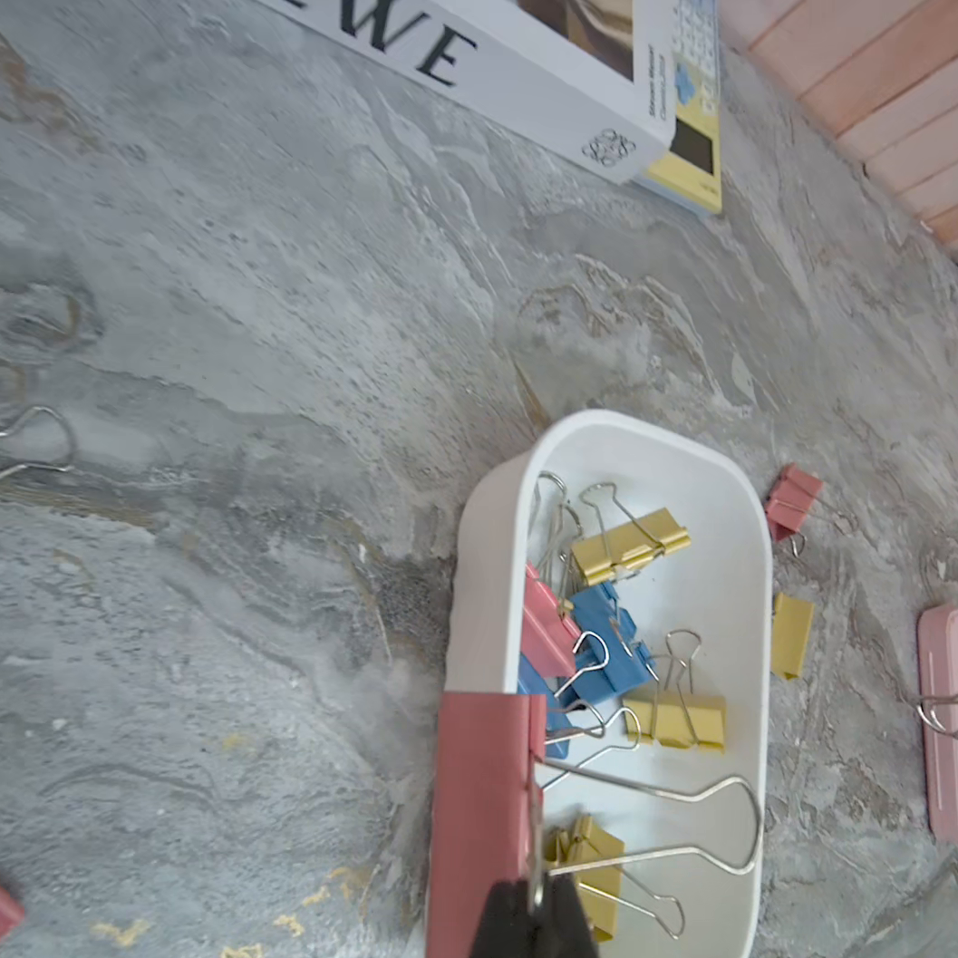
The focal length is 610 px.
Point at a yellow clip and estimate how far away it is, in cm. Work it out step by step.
Location: (791, 630)
Opposite edges: (786, 678), (795, 598)
Size in the image = sqrt((795 - 786)**2 + (678 - 598)**2) = 81 px
True size ~ 5.1 cm
Depth = focal length * true size / size in the image = 610 * 5.1 / 81 = 38.4 cm
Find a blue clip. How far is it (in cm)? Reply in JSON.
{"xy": [597, 612], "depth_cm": 29.7}
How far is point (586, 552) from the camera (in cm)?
28.5
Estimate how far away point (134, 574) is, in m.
0.200
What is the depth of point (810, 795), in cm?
44.2
